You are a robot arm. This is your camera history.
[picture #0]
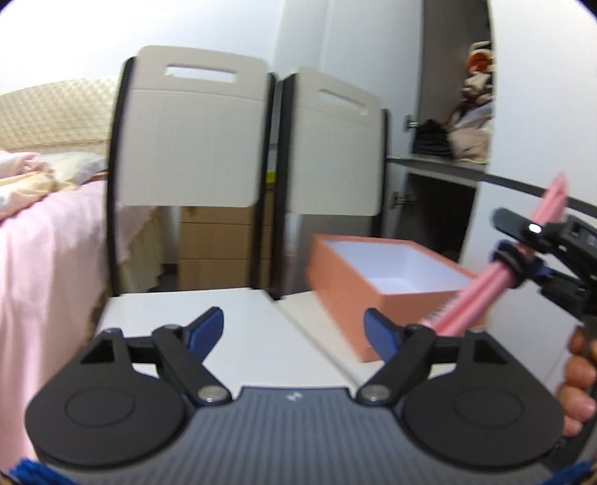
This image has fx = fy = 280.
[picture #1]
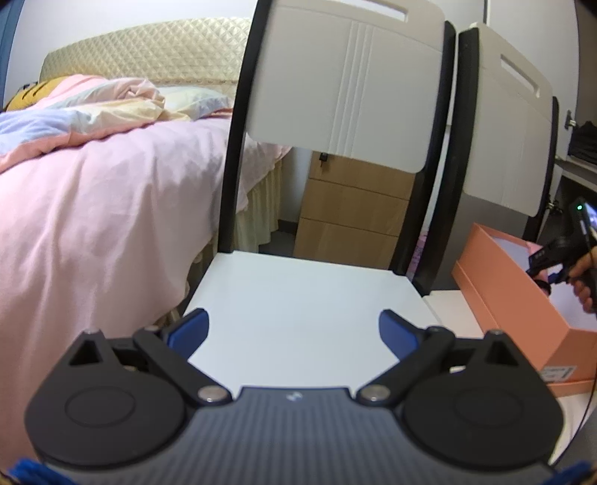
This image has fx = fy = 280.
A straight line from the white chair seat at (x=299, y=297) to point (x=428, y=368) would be 31 cm long.
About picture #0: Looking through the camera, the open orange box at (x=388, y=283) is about 74 cm away.
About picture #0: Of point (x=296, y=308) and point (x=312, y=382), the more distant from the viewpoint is point (x=296, y=308).
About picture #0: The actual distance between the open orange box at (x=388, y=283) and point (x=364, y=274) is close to 7 cm.
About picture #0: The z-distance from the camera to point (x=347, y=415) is 5 cm.
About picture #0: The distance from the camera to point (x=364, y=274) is 75 cm.
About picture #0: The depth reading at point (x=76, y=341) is 32 cm.
